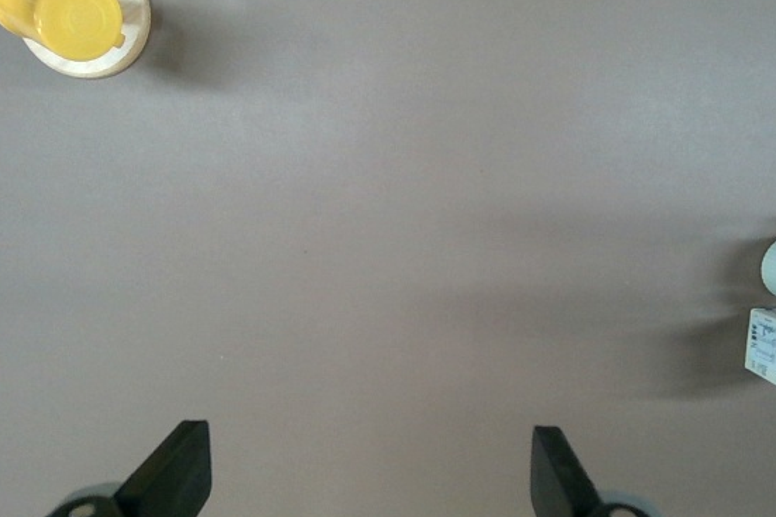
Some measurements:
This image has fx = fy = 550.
The sideways correction needed to align the end effector with the cup at pixel x=45, y=0 is 25.7 cm to the left.
The forward distance from the fingertips along the approach axis to the cup at pixel x=45, y=0 is 25.7 cm.
From the wrist cam's viewpoint, getting the tool on the cup at pixel x=45, y=0 means going up.
